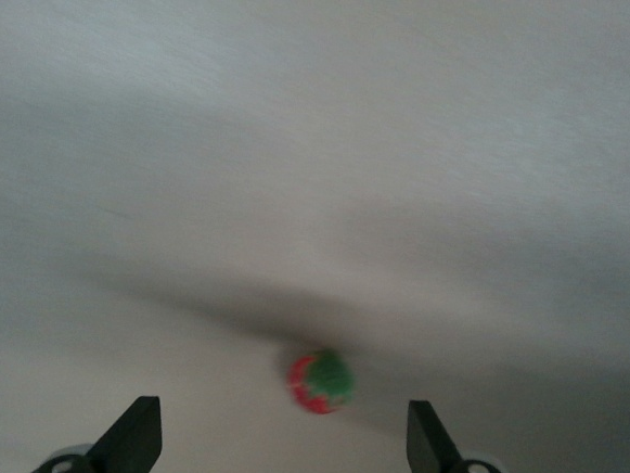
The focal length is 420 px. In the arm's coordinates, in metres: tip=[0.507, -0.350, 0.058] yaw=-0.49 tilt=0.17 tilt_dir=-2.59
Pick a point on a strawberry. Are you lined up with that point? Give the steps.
Strawberry: at (322, 382)
Going straight down, the gripper lands at: (299, 363)
Gap right in the image ≈ 0.012 m
Gap up in the image ≈ -0.006 m
Image right, in the arm's axes = (cos(yaw), sin(yaw)) = (cos(-0.49), sin(-0.49)) = (0.882, -0.471)
Image up, in the arm's axes = (-sin(yaw), cos(yaw)) = (0.471, 0.882)
Move = gap right × image right + gap up × image up = 0.012 × (0.882, -0.471) + (-0.006) × (0.471, 0.882) = (0.008, -0.011) m
Target = tip + move = (0.507, -0.350) + (0.008, -0.011) = (0.515, -0.361) m
Length of the move = √(0.008² + (-0.011)²) = 0.014 m
Lined up (within 0.02 m)? 0.014 < 0.02, so yes
